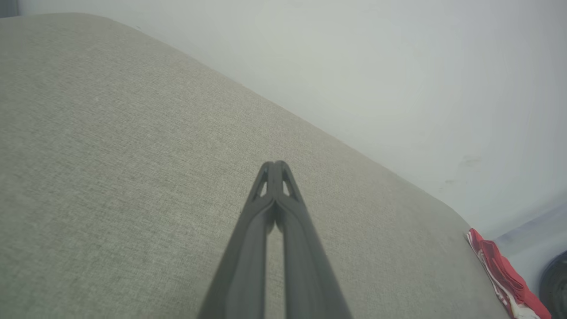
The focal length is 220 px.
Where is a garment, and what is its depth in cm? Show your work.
Pixel: (504, 279)
Opposite edges: (493, 287), (515, 270)
Size in the image = √((515 - 493)² + (287 - 270)²) = 28 px
Actual size ≈ 5.4 cm
Distance = focal length × actual size / size in the image = 220 × 5.4 / 28 = 42.4 cm
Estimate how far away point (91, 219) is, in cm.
15.4
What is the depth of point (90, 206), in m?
0.16
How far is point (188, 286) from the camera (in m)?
0.16
